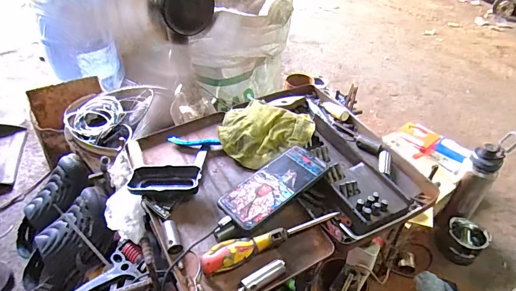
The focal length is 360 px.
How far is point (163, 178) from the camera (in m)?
0.54
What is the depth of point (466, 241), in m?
0.87
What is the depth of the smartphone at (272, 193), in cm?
54.0
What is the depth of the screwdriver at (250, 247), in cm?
48.8
